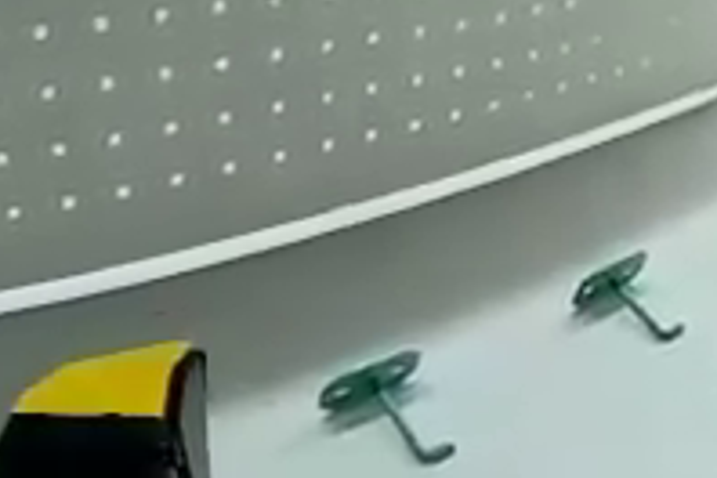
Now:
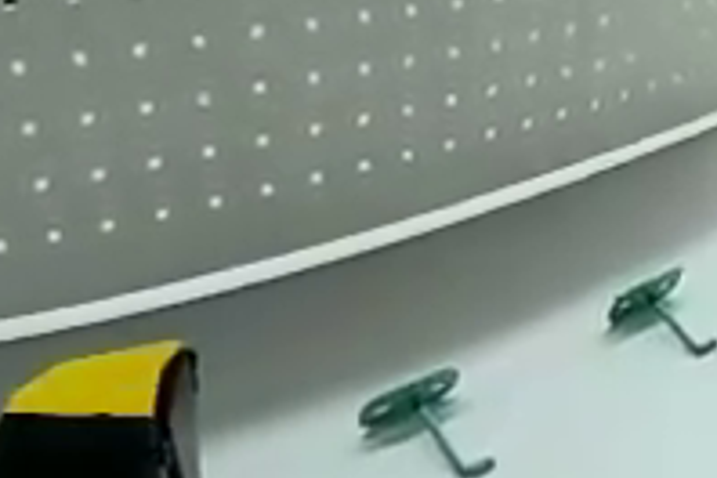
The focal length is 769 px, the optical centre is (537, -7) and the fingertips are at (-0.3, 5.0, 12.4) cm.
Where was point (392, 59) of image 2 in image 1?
[357, 37]
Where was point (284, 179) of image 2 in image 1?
[247, 157]
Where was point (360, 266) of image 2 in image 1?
[321, 246]
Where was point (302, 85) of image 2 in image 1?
[265, 62]
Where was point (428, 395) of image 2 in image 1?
[388, 378]
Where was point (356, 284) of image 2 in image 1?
[317, 264]
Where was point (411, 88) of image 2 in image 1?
[375, 67]
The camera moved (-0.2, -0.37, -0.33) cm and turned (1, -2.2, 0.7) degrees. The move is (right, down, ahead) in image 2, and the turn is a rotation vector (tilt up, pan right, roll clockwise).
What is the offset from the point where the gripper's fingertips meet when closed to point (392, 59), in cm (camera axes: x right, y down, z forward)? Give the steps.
Match in image 1: (357, 37)
Lens distortion: small
Without the rotation = (357, 37) rotated by (-1, 2.2, -0.7) degrees = (388, 52)
Parallax in y = 52 - 59 = -7 px, too small to triangulate
Estimated depth ≈ 35.8 cm
Right of the camera = (x - centre x) · depth / focal length = (392 - 537) · 35.8 / 769 = -6.8 cm
Down from the camera = (y - centre y) · depth / focal length = (59 - (-7)) · 35.8 / 769 = 3.1 cm
Offset = (right, down, depth) - fingertips = (-6.8, 3.1, 35.8) - (-0.3, 5.0, 12.4) = (-6.5, -1.9, 23.4) cm
Between the fingers? no
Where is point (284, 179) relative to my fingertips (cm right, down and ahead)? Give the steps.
Match in image 1: (247, 157)
Lens distortion: too large to triangulate
Estimated depth ≈ 33.6 cm
Right of the camera ≈ -11.7 cm
Down from the camera ≈ 8.6 cm
Offset = (right, down, depth) - fingertips = (-11.7, 8.6, 33.6) - (-0.3, 5.0, 12.4) = (-11.4, 3.6, 21.2) cm
Between the fingers? no
